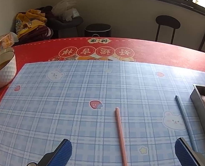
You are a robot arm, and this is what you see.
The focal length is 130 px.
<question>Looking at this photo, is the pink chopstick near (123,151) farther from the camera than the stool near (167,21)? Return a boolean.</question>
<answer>False</answer>
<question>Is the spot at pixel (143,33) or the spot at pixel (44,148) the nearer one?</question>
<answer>The spot at pixel (44,148)</answer>
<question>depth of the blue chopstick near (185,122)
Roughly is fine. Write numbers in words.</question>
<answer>Nine inches</answer>
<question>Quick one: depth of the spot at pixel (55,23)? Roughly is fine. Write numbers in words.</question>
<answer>Thirty-five inches</answer>
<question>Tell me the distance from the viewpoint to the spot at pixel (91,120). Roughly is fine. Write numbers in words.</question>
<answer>Ten inches</answer>
